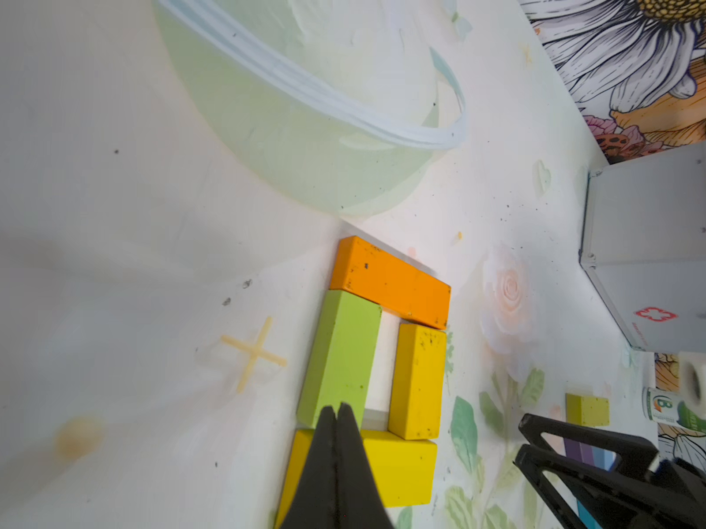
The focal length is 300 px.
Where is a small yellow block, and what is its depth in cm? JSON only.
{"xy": [587, 411], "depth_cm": 32.3}
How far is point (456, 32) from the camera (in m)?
0.267
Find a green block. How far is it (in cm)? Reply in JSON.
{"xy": [343, 358], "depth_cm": 14.4}
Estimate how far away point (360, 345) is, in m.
0.151
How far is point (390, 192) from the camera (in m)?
0.196
